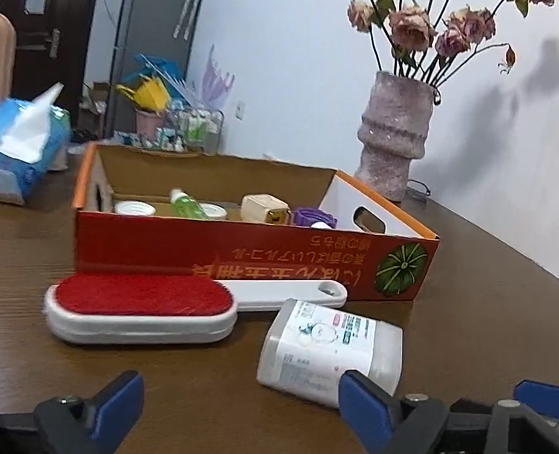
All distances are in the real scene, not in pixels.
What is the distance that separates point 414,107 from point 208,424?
68.1 centimetres

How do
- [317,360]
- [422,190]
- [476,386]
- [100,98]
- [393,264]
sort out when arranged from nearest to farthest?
[317,360]
[476,386]
[393,264]
[422,190]
[100,98]

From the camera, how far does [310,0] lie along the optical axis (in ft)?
4.94

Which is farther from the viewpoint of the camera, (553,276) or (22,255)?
(553,276)

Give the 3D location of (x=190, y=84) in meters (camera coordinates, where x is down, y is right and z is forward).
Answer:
(-1.021, -0.608, 2.853)

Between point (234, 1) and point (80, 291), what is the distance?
240.6 centimetres

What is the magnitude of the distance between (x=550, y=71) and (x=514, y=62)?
0.286 ft

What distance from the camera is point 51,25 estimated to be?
3772 mm

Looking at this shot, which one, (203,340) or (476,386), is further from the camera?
(476,386)

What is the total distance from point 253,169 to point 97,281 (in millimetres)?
308

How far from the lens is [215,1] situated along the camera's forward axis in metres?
2.52

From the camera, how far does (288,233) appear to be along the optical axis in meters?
0.33

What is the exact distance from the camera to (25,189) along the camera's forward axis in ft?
1.37

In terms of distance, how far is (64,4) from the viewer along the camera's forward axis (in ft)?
12.26

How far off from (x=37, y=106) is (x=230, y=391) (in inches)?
15.93

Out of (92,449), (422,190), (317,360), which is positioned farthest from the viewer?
(422,190)

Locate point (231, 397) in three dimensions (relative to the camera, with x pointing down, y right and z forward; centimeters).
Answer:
(10.2, -2.8, 23.9)

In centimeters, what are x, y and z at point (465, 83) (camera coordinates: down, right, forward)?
(-33.5, 42.7, 86.9)

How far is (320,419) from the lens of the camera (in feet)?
0.78

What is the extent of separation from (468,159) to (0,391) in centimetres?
92.6

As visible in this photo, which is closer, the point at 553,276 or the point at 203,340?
the point at 203,340

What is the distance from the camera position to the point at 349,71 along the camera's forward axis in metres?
1.31

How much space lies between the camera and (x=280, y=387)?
0.24m
